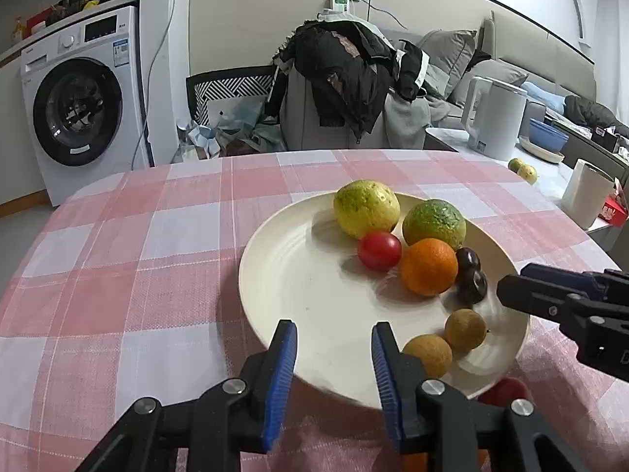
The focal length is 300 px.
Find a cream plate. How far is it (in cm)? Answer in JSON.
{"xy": [302, 272], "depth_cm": 21.5}
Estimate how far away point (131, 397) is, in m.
0.13
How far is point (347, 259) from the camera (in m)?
0.23
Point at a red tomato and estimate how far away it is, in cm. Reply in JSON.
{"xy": [379, 250], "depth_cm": 20.8}
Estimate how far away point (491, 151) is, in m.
0.74
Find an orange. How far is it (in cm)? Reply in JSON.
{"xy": [427, 268], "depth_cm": 18.3}
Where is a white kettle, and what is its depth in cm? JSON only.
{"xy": [495, 126], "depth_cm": 69.9}
